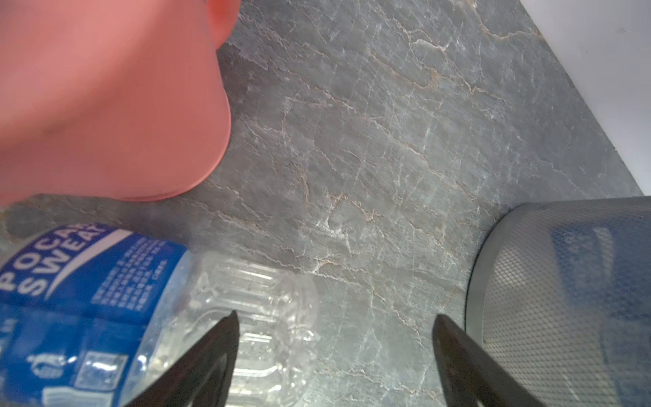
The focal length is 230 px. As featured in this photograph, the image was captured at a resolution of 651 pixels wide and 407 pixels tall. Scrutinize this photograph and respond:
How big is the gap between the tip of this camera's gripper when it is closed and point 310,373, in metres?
0.099

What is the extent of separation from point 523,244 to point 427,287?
8.8cm

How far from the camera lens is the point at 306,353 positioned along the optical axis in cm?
16.6

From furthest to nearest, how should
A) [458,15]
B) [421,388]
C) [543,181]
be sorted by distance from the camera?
[543,181] → [458,15] → [421,388]

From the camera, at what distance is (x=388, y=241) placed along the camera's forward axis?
191 mm

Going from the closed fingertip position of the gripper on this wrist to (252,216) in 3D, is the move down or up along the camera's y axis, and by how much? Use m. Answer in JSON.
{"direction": "up", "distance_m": 0.040}

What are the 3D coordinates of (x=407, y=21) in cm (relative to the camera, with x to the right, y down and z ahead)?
(7.0, -14.9, 20.2)

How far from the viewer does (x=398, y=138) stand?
197 mm

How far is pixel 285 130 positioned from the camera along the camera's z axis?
16.5 centimetres

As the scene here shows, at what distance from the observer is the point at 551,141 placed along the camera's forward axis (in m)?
0.267

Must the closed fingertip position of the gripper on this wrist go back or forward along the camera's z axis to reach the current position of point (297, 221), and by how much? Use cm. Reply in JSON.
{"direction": "forward", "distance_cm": 7.1}

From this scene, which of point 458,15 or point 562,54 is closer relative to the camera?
point 458,15

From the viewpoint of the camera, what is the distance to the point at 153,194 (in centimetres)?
12.3

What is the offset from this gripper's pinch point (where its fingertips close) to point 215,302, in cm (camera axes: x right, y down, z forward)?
(-7.3, 1.1, 5.2)

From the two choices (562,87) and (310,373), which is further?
(562,87)

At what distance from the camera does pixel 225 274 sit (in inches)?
5.90

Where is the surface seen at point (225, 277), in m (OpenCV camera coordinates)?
(-0.067, 0.047, 0.150)

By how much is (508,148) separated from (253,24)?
0.264 m

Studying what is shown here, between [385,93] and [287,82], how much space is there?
3.26 inches

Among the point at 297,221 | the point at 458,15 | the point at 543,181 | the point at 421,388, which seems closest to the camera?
the point at 297,221

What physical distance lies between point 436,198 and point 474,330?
4.59 inches

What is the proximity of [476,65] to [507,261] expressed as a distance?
0.179m

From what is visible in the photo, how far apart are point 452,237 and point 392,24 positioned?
18.5cm

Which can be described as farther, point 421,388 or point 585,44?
point 585,44

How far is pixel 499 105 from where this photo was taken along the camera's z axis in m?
0.239

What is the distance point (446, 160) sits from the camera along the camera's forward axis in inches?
8.42

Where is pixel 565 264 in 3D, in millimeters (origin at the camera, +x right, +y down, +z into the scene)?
(170, 43, 163)
